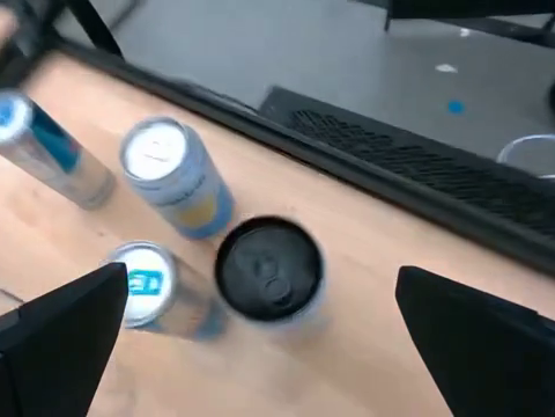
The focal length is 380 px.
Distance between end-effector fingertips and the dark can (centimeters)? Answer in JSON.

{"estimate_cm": 7.8}

